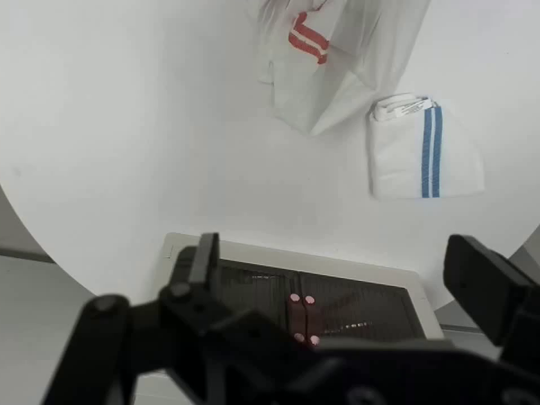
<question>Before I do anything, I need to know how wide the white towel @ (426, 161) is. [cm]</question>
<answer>about 15.0 cm</answer>
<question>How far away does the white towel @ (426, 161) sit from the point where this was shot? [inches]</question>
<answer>about 23.7 in</answer>
